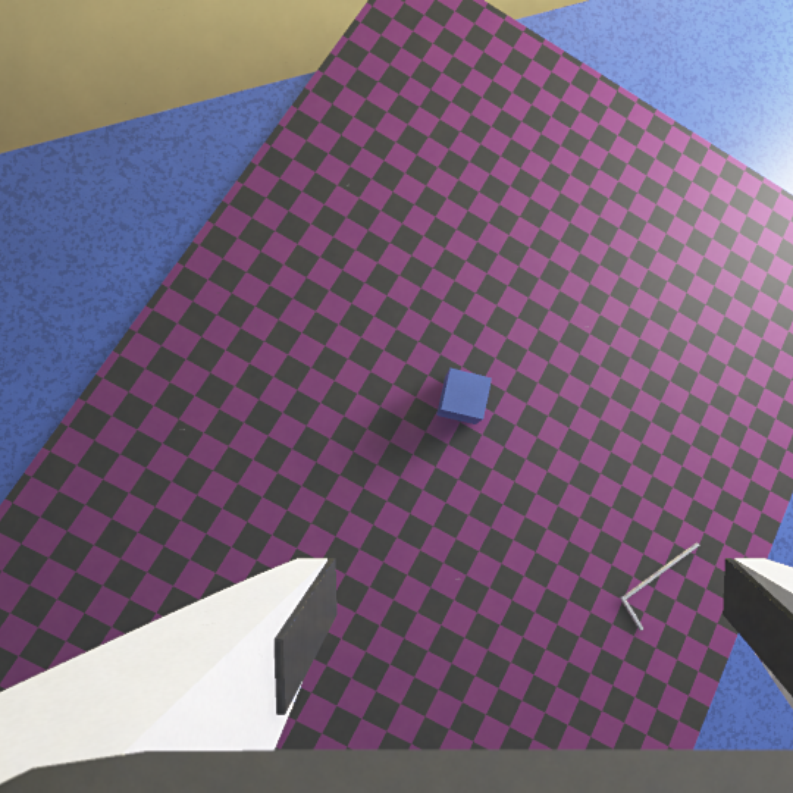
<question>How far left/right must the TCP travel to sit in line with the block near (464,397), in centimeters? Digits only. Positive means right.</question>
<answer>-2.2</answer>
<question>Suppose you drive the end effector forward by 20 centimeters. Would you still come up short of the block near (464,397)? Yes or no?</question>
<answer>yes</answer>
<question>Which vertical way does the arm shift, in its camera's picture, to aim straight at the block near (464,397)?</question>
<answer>up</answer>
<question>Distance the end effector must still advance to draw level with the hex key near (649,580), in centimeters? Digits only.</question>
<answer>27.1</answer>
